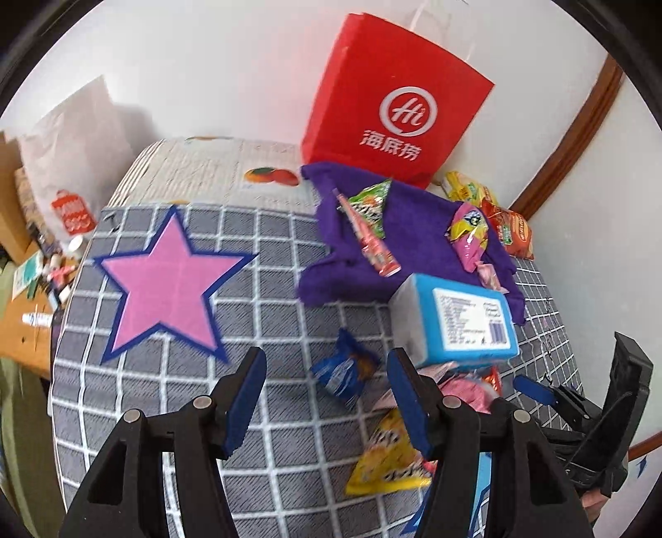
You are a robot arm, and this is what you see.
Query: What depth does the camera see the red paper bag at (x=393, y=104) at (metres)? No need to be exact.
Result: 0.27 metres
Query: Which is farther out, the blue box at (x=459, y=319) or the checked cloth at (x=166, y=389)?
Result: the blue box
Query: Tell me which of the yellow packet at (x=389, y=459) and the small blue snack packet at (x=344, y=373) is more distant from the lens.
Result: the small blue snack packet
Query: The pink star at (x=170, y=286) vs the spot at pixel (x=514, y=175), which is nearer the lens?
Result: the pink star at (x=170, y=286)
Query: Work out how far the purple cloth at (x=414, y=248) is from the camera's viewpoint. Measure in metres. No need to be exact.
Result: 0.35 metres
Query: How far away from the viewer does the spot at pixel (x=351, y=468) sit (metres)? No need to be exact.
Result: 0.18 metres
